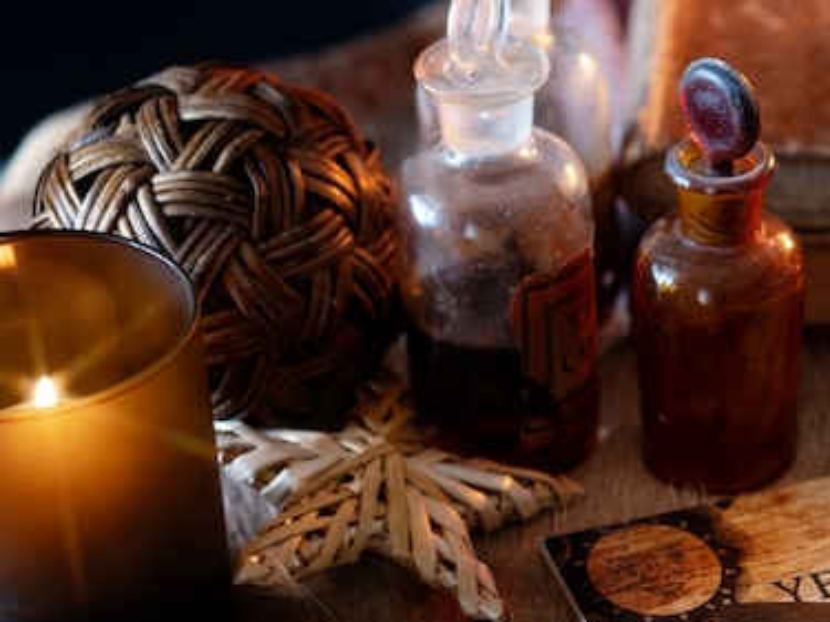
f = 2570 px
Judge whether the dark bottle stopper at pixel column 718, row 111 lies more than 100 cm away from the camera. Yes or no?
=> no
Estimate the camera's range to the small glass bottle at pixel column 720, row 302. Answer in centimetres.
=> It's about 70.5 cm away.
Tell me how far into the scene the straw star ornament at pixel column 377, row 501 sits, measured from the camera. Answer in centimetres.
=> I'd estimate 70.6 cm.
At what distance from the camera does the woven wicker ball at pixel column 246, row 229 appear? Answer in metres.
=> The camera is 0.693 m from the woven wicker ball at pixel column 246, row 229.
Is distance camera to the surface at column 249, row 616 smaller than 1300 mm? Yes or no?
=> yes
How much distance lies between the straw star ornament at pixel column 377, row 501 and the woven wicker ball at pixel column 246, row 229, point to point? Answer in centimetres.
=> 8.2 cm
